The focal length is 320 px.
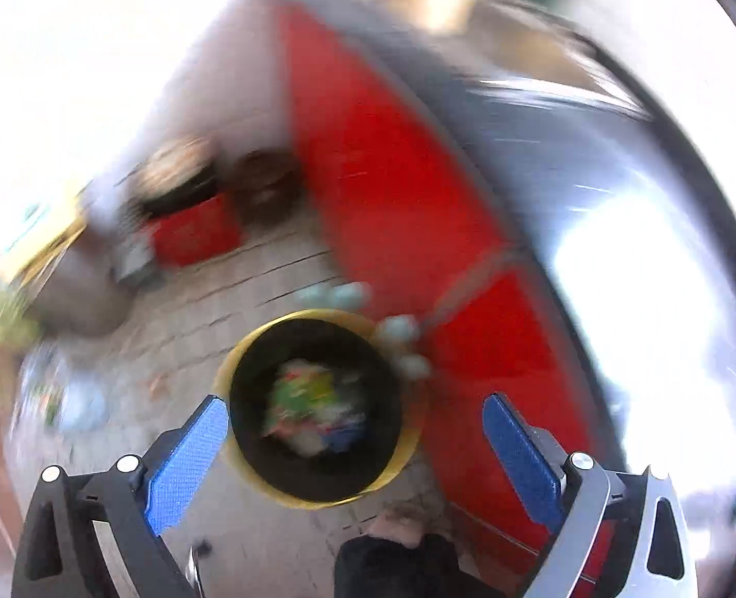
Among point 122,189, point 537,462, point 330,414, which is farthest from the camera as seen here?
point 122,189

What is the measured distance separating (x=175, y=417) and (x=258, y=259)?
0.554m

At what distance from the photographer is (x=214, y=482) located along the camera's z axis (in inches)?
27.95

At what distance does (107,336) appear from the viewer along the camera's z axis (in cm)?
78.6

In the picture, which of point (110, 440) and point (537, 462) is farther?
point (110, 440)

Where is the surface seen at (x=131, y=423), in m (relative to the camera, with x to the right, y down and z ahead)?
(-0.722, 0.379, 0.719)

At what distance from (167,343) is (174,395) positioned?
0.532 ft

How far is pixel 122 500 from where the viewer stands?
44 mm

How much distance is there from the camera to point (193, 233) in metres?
0.787

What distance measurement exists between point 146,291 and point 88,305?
0.731 feet

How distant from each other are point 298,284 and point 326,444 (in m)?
0.538

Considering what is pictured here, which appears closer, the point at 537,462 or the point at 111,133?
the point at 537,462

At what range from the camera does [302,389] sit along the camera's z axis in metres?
0.533

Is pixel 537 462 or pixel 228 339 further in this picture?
pixel 228 339

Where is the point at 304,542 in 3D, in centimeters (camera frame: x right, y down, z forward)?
(-16.8, 67.8, 68.1)

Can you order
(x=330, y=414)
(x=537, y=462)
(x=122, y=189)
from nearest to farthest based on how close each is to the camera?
(x=537, y=462) → (x=330, y=414) → (x=122, y=189)

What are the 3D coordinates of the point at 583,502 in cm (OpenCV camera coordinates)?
(5.1, 4.6, 4.9)

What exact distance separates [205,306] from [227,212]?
0.295 meters

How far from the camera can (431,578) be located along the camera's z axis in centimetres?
48.6

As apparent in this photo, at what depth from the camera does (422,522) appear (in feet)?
2.139

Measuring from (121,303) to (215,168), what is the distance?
51.8 centimetres

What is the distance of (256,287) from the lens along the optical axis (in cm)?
92.3

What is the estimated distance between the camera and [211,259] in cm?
93.3
